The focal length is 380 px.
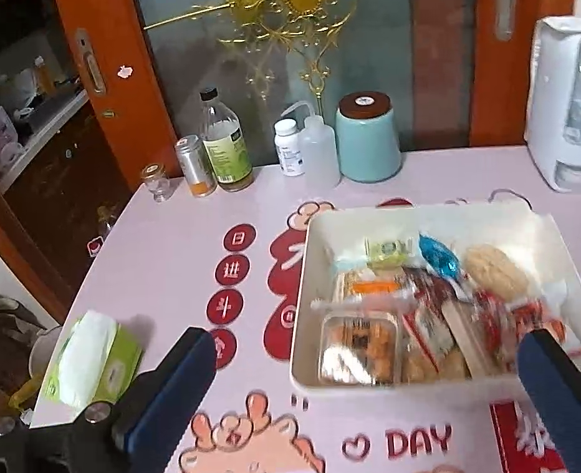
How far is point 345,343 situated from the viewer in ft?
1.210

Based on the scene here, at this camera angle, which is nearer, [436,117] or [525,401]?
[525,401]

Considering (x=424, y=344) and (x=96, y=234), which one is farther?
(x=96, y=234)

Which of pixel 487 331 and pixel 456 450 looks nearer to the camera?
pixel 456 450

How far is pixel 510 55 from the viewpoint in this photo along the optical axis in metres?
0.552

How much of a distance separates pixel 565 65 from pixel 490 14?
0.612ft

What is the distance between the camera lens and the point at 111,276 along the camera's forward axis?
627 mm

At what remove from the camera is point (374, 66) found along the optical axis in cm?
63.4

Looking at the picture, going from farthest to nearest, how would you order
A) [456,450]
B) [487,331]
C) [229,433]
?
1. [229,433]
2. [487,331]
3. [456,450]

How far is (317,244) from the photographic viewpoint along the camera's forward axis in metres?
0.493

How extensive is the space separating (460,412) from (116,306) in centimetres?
51.7

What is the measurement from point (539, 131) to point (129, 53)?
0.756 metres

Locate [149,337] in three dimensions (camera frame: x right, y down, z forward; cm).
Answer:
(-20.7, 14.3, 51.4)

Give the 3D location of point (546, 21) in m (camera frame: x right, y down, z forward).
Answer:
(0.365, -0.325, 0.409)

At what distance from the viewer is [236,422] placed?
1.324 ft

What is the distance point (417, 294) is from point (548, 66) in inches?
16.39

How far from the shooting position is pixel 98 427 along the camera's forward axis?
0.232 feet

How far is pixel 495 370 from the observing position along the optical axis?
0.331 meters

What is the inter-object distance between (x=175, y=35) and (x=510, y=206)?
630 millimetres

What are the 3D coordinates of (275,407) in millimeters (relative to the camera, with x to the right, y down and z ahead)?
(-23, 193, 408)

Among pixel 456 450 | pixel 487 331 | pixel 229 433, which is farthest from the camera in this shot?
pixel 229 433

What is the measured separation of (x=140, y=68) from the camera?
643 millimetres

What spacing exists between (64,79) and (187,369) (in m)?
1.942
